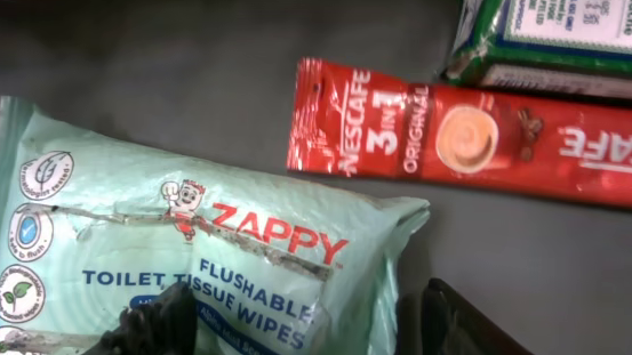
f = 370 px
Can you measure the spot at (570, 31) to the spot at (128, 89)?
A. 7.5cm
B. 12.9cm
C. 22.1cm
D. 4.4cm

B

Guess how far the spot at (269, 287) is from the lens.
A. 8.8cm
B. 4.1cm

A

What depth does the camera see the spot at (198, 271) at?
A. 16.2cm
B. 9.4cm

B

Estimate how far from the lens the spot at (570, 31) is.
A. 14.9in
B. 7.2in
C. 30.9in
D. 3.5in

D

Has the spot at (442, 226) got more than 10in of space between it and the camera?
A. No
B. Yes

A

